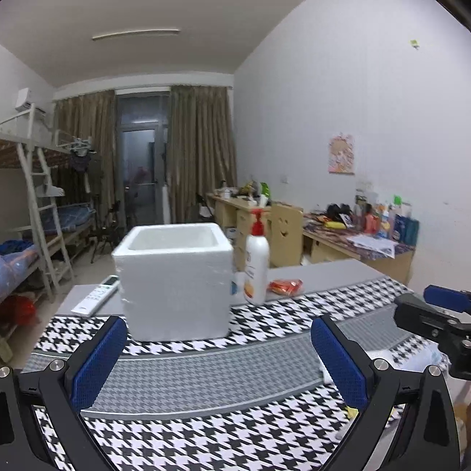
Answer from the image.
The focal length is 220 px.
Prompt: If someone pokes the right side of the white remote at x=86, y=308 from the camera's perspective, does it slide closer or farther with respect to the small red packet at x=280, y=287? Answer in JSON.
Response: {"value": "farther"}

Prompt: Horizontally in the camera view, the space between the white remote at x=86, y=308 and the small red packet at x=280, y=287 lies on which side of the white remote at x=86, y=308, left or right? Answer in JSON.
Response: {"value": "right"}

